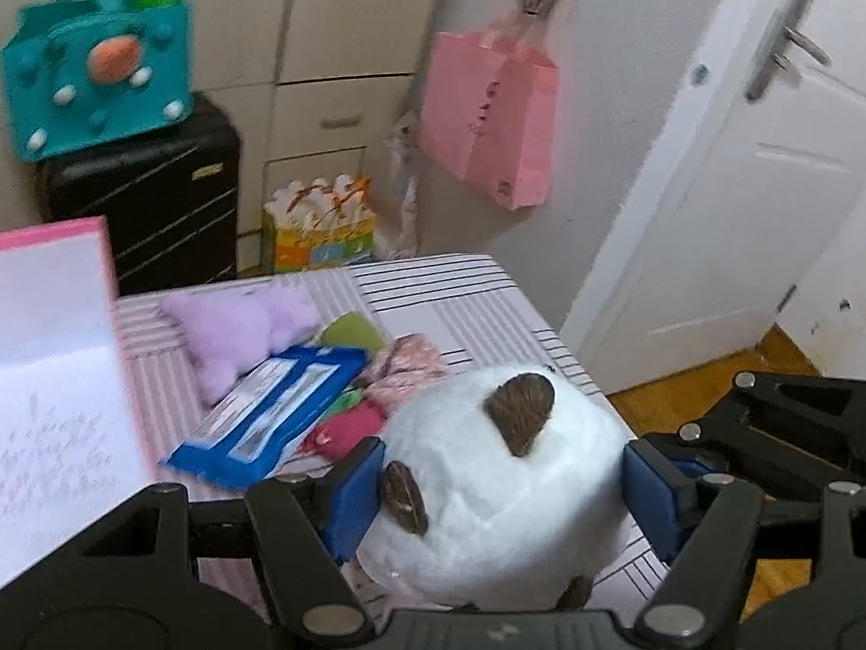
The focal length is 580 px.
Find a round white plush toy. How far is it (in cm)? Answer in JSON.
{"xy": [503, 511], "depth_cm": 12.6}
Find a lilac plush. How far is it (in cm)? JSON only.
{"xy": [230, 329], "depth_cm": 36.3}
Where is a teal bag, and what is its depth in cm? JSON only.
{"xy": [96, 68], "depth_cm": 60.0}
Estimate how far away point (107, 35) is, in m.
0.59
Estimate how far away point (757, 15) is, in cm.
73.4
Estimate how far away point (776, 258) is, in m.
1.38
